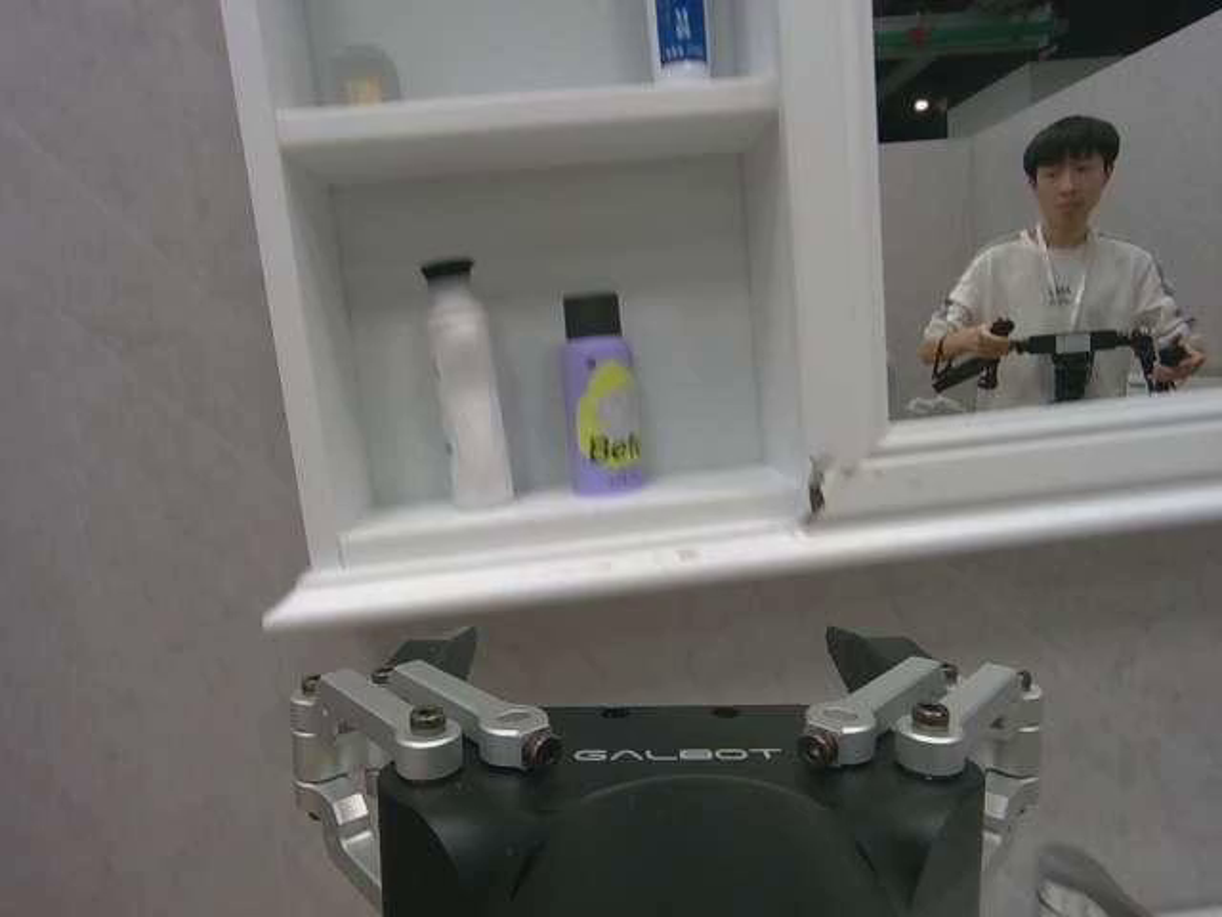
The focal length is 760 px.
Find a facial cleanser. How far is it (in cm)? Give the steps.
Location: (468, 392)
Edge pixels: (437, 387), (496, 378)
Size in pixels = √((496 - 437)² + (387 - 378)²) = 60 px
Real size ≈ 3.5 cm
Distance = focal length · real size / size in pixels = 760 · 3.5 / 60 = 44.3 cm
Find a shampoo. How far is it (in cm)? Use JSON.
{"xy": [602, 402], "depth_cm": 44.8}
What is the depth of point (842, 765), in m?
0.130
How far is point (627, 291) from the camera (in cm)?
50.8
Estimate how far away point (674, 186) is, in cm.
49.9
